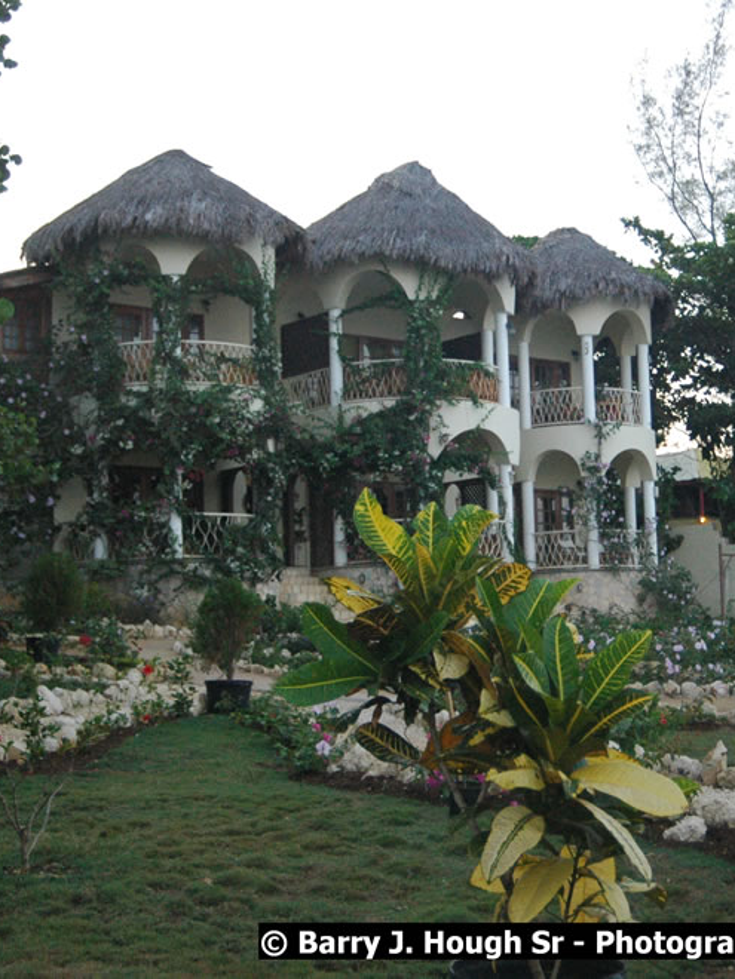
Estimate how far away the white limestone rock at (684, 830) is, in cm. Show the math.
Opposite edges: (662, 832), (707, 832)
Real size ≈ 21.9 cm
Apparent size = 707 − 662 = 45 px
Focal length ≈ 1270 px
Depth = focal length × real size ÷ apparent size = 1270 × 21.9 ÷ 45 = 618.1 cm
